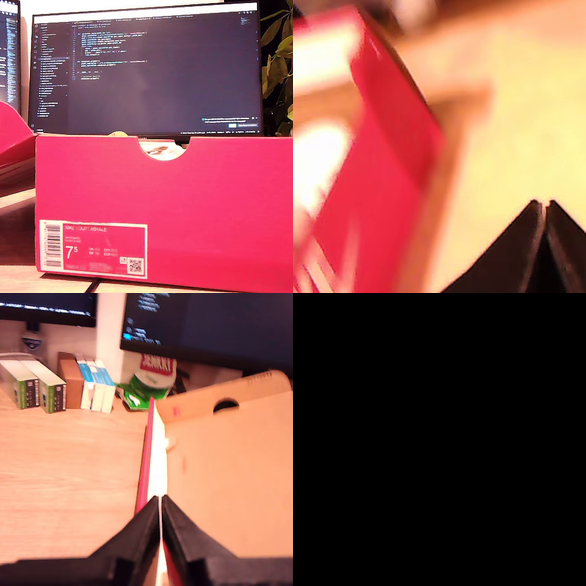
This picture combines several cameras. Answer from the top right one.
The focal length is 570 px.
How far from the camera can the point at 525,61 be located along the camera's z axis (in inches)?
17.27

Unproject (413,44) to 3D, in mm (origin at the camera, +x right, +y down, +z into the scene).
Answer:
(-25, -97, 548)

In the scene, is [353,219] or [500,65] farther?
[500,65]

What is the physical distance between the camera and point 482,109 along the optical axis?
1.381ft

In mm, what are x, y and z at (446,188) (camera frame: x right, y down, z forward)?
(5, 27, 378)

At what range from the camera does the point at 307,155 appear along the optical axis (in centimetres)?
38.4

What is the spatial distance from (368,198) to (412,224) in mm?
48

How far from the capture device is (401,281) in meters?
0.34

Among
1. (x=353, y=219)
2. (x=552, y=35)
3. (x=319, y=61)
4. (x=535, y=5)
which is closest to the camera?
(x=353, y=219)

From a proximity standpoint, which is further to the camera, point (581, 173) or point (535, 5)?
point (535, 5)

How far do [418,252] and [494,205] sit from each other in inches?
2.02

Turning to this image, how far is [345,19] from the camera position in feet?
1.21

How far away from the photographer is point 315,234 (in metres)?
0.29

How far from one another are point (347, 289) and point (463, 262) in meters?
0.06

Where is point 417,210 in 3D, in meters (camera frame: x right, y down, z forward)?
(-0.013, 0.041, 0.376)

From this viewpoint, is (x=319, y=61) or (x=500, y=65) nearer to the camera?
(x=319, y=61)

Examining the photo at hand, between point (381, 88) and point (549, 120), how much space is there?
0.364 ft

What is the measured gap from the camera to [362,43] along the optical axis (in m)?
0.35

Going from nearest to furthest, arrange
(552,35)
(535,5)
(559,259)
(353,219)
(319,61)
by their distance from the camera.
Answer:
(559,259)
(353,219)
(319,61)
(552,35)
(535,5)

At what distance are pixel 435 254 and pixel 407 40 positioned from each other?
27.3 centimetres

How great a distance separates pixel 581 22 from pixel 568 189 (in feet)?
0.57

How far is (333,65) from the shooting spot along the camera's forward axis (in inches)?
15.40

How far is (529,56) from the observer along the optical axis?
0.44 meters
